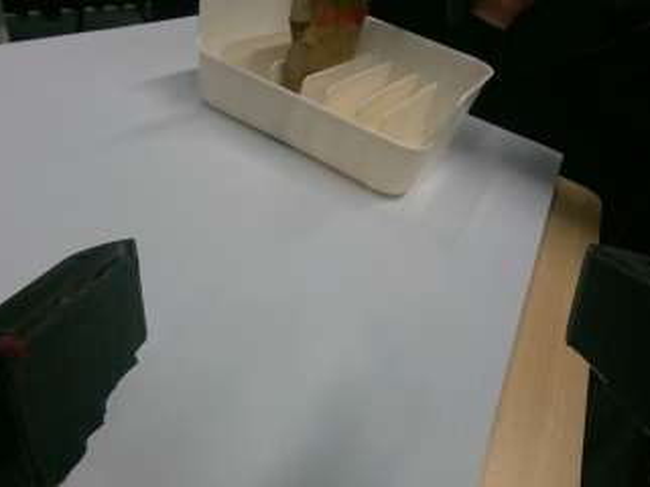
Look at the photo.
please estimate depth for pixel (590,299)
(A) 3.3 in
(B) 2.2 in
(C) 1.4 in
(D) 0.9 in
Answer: A
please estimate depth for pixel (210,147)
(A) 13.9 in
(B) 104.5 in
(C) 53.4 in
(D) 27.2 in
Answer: A
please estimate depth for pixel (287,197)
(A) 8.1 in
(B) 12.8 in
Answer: B
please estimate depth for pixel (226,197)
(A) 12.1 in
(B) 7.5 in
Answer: A
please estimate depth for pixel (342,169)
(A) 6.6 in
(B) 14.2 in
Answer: B
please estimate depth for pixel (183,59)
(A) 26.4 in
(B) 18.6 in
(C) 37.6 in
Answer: B
